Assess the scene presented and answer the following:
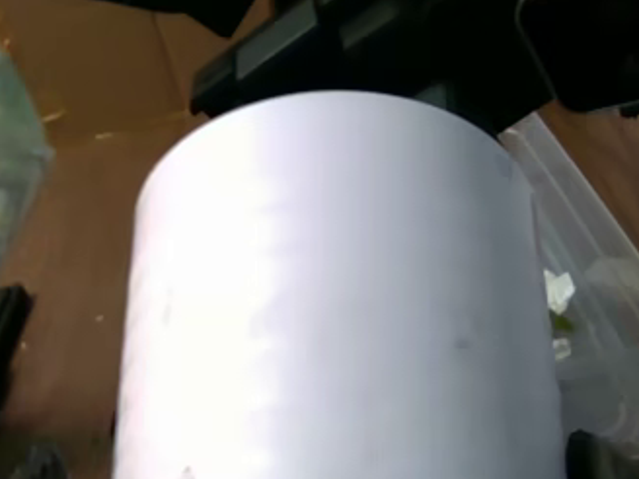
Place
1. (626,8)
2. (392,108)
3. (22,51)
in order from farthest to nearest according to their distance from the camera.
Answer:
(22,51) > (626,8) > (392,108)

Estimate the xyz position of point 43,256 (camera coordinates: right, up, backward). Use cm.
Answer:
(-31.5, -1.9, -71.1)

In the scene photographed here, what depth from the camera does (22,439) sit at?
503 millimetres

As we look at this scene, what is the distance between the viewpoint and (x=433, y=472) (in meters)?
0.07

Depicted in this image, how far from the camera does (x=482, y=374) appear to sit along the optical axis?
0.08 m

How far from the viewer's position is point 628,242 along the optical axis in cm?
43.4

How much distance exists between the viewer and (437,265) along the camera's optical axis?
0.08 metres

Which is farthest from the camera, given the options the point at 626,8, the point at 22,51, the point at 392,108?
the point at 22,51

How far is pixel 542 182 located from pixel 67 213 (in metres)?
0.55

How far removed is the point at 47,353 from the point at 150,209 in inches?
21.41

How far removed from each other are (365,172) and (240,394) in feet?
0.11

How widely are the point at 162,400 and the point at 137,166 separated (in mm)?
800

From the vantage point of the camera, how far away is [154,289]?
3.53 inches

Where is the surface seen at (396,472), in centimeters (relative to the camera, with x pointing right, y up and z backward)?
(0.9, -2.7, -7.2)

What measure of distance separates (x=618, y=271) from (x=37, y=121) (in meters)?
0.82

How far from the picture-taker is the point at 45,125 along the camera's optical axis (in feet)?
2.96

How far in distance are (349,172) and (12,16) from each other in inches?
34.33

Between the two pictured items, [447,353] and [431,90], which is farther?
[431,90]

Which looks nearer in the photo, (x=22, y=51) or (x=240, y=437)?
(x=240, y=437)

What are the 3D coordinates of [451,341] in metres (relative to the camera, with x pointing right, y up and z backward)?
(0.017, -0.013, -0.080)

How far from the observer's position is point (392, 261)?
0.08 meters

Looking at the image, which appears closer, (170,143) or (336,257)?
(336,257)

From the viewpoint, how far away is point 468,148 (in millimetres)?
95
